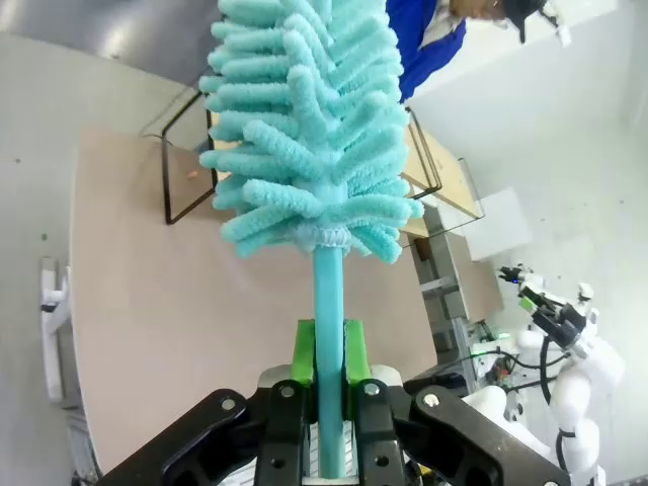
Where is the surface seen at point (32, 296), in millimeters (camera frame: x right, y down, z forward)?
(-1066, 174, 1031)

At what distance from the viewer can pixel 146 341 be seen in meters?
0.519

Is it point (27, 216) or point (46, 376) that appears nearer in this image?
point (46, 376)

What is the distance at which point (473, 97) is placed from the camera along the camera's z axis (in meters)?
2.444

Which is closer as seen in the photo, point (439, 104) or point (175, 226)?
point (175, 226)

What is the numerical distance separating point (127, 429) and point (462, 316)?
6.837 ft

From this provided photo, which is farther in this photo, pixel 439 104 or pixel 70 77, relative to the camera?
pixel 439 104

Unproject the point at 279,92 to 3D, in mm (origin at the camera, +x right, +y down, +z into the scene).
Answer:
(-15, -51, 113)

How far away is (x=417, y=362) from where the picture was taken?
1186mm

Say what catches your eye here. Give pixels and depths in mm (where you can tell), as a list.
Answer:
- shelves (458, 186)
- fluffy duster (305, 133): 113 mm
- table (183, 335): 576 mm

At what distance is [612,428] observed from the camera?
258.1 centimetres

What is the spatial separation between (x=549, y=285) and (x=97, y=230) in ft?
12.403

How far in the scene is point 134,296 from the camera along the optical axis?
527 mm

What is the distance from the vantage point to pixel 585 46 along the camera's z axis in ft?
5.838

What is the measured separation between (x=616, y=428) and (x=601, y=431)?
0.541 ft

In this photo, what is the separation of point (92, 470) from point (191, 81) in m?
2.104

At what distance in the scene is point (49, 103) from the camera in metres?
1.239

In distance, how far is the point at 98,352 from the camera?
451mm
